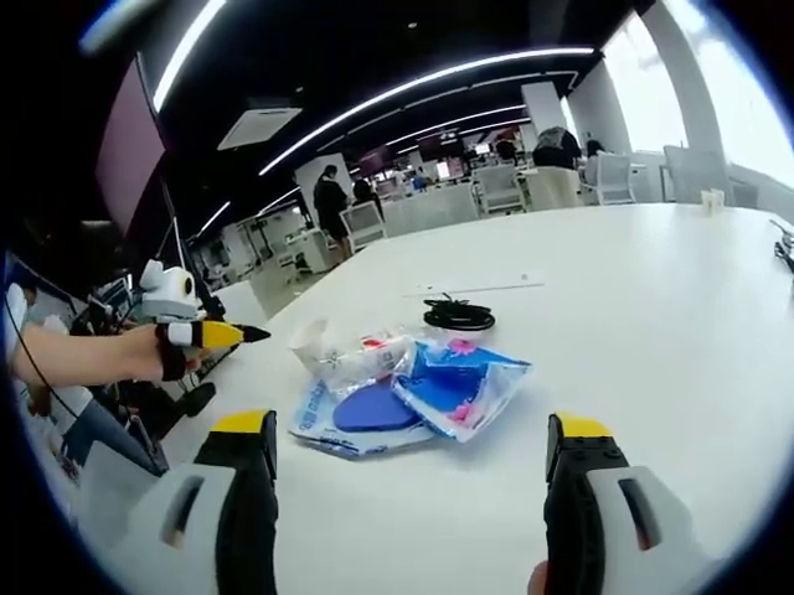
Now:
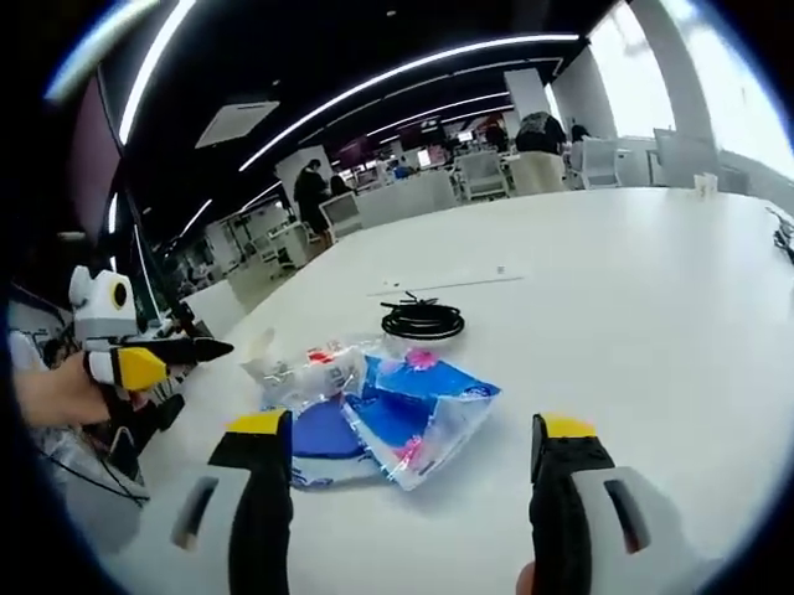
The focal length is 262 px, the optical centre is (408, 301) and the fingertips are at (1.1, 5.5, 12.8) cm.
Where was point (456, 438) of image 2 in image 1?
[501, 399]
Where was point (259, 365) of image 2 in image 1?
[311, 350]
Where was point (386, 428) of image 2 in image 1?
[438, 398]
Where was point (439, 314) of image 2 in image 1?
[472, 312]
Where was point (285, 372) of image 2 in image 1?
[340, 357]
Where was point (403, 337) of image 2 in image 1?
[445, 328]
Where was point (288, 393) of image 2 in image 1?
[339, 376]
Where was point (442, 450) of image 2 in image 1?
[490, 408]
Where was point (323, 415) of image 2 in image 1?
[373, 395]
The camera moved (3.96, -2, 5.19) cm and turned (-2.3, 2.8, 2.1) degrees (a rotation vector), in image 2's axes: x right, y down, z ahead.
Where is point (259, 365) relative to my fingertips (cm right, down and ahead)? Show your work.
Same point in image 1: (311, 350)
Lens distortion: too large to triangulate
Estimated depth ≈ 27.9 cm
Right of the camera ≈ -18.4 cm
Down from the camera ≈ 7.9 cm
Offset = (right, down, depth) - fingertips = (-18.4, 7.9, 27.9) - (1.1, 5.5, 12.8) = (-19.5, 2.4, 15.1) cm
If I closed now, would that point be between the fingertips? no
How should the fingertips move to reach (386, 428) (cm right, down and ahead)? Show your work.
Same point in image 1: (438, 398)
Lens distortion: too large to triangulate
Estimated depth ≈ 20.4 cm
Right of the camera ≈ -1.9 cm
Down from the camera ≈ 10.8 cm
Offset = (right, down, depth) - fingertips = (-1.9, 10.8, 20.4) - (1.1, 5.5, 12.8) = (-3.0, 5.3, 7.6) cm
If I closed now, would that point be between the fingertips? no
